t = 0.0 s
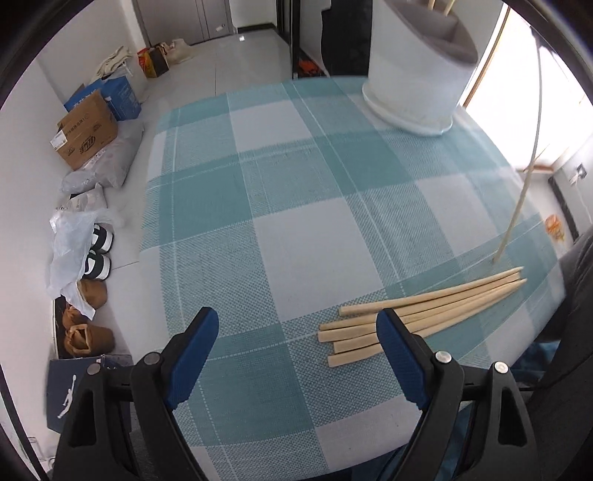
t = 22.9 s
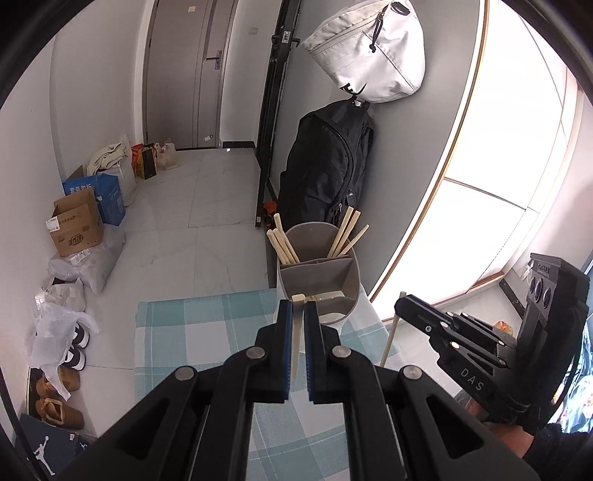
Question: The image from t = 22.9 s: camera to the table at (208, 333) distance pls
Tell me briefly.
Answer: Roughly 0.342 m.

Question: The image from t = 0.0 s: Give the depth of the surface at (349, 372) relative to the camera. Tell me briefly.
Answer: Maybe 0.120 m.

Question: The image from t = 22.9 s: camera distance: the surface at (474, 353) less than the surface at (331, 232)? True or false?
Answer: true

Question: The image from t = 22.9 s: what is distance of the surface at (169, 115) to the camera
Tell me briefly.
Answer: 1.795 m, roughly.

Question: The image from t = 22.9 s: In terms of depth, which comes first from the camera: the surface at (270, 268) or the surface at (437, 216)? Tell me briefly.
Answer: The surface at (437, 216) is closer to the camera.

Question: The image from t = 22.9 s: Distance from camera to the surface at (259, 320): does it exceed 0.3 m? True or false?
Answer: true

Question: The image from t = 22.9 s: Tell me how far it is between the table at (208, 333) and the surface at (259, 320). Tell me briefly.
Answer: Best guess: 0.093 m.

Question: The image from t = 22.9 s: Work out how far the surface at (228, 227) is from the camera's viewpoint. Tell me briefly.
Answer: The depth is 1.225 m.

